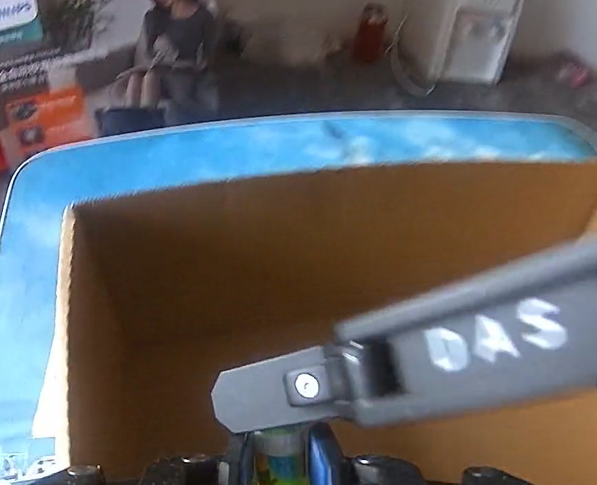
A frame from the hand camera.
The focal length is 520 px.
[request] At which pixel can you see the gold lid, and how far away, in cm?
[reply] Gold lid not visible
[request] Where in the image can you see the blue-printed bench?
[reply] x=27, y=285
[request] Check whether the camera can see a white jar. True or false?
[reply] False
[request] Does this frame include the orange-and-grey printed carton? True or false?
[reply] True
